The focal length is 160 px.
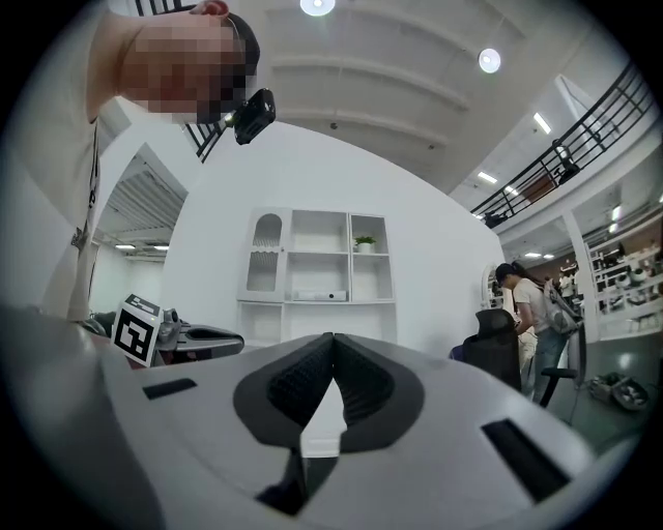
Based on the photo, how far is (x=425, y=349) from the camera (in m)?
1.108

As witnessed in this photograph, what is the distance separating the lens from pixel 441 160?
4.103 m

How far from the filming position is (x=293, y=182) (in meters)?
1.419

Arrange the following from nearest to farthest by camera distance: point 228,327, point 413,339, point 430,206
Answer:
point 228,327, point 413,339, point 430,206

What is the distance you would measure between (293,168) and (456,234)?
6.360 ft

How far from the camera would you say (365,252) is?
1.028 meters

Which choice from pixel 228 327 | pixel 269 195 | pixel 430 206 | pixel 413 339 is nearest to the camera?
pixel 228 327

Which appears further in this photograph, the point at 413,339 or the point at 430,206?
the point at 430,206

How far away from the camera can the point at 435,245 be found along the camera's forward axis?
140.8 cm

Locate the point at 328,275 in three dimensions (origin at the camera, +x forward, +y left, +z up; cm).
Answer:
(119.7, 4.2, -11.4)

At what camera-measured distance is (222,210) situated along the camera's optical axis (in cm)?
124.7

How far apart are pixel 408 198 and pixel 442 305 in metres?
1.159

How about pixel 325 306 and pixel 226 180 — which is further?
pixel 226 180

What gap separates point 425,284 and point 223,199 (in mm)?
2073

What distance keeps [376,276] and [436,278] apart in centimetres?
61.8

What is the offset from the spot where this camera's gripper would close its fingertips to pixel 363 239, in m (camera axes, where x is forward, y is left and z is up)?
(1.011, -0.217, 0.210)

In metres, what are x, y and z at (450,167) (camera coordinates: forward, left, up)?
(3.892, -3.731, 3.033)

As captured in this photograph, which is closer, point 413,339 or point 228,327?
point 228,327

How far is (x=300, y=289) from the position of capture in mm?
1144

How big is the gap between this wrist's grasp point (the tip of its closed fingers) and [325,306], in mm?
1076

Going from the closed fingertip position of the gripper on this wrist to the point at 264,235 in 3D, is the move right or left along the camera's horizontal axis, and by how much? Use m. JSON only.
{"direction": "left", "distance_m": 0.473}

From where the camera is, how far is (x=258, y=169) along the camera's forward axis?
1433 millimetres

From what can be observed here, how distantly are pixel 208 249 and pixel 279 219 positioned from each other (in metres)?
0.727

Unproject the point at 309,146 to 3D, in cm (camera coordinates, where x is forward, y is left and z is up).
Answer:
(164.0, 30.6, 139.9)

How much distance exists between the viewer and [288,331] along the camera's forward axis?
97.0 centimetres

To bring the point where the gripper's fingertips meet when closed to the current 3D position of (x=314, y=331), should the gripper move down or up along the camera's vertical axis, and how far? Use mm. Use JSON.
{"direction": "down", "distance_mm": 465}

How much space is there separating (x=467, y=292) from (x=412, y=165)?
4.939 meters
